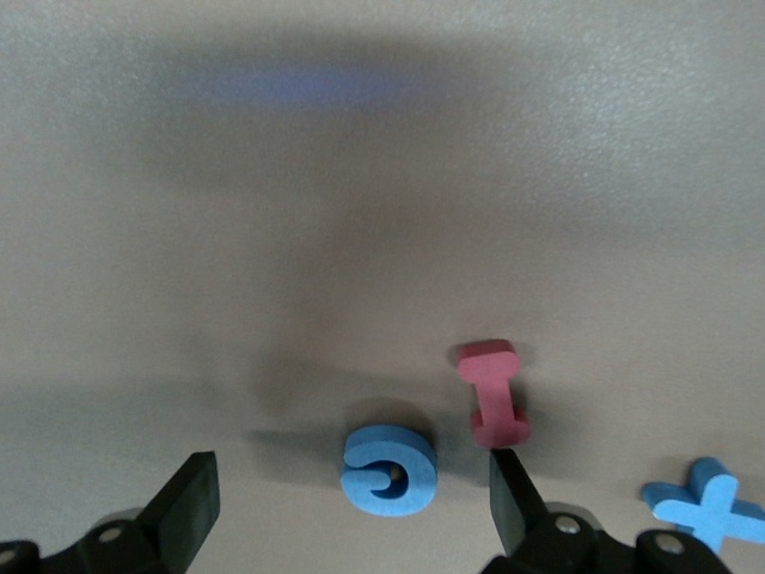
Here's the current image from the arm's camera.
Question: lateral offset of the red letter at pixel (493, 403) from the end effector's fingertips. (Unit: inches) Return JSON. Count right as positive.
Answer: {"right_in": 1.6}

Question: How much up or down, in gripper terms, separates the jaws' aim from the red letter at pixel (493, 403) in inches? Return JSON. Positive means down.
Answer: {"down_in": -1.2}

Question: Tell me whether the blue plus at pixel (705, 508) is left or right of the end effector. Return JSON.
Answer: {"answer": "right"}

